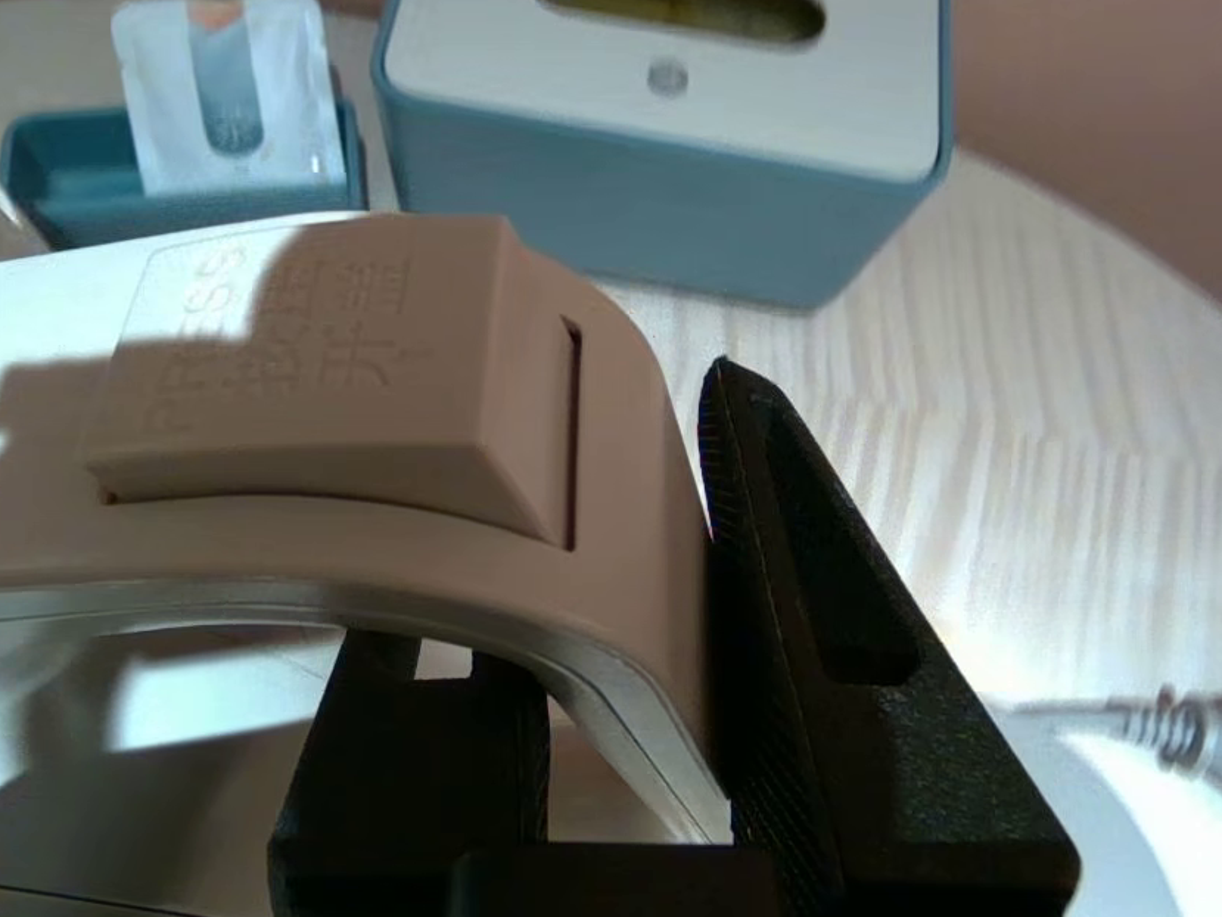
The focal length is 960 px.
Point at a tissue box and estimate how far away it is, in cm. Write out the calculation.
Position in the image: (662, 49)
Endpoints: (379, 98), (950, 98)
Apparent size = 950 − 379 = 571 px
Physical size ≈ 16.5 cm
Depth = focal length × physical size / apparent size = 960 × 16.5 / 571 = 27.7 cm
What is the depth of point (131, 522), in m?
0.074
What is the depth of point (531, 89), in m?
0.268
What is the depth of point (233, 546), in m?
0.072
